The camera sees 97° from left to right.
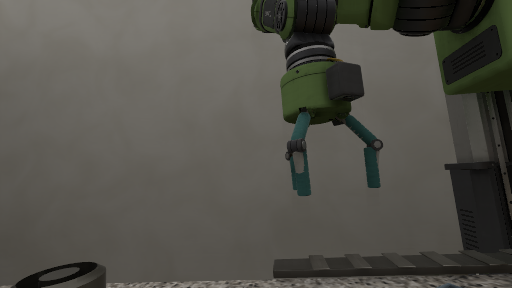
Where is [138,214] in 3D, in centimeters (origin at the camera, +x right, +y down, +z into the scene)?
(-75.8, 45.5, 148.1)

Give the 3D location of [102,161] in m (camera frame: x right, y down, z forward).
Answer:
(-1.039, 0.118, 1.554)

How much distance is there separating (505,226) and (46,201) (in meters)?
2.235

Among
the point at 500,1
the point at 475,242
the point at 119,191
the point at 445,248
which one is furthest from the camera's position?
the point at 119,191

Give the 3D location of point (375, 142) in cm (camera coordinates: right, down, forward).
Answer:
(14.0, -0.2, 26.9)

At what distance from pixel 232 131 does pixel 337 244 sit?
3.036 feet

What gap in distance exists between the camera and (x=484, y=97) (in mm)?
514

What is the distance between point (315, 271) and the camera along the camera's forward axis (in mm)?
286

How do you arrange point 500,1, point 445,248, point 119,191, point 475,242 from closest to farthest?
point 500,1
point 475,242
point 445,248
point 119,191

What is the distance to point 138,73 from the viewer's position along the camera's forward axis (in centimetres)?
160.9

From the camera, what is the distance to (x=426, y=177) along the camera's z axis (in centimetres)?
133.0

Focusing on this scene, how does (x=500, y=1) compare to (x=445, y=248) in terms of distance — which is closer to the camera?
(x=500, y=1)

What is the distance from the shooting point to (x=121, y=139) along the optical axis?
5.116 feet

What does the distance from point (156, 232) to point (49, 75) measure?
4.595 feet

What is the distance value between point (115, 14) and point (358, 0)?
188.0 centimetres

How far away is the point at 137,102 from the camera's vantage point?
62.27 inches

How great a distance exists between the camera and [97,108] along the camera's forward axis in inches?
63.31

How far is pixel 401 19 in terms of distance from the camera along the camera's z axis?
0.425 m

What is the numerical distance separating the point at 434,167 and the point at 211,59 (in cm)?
153.4

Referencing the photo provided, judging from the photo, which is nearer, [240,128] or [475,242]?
[475,242]

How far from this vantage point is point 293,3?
0.276m

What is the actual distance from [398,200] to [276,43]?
1228mm

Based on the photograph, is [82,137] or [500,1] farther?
[82,137]
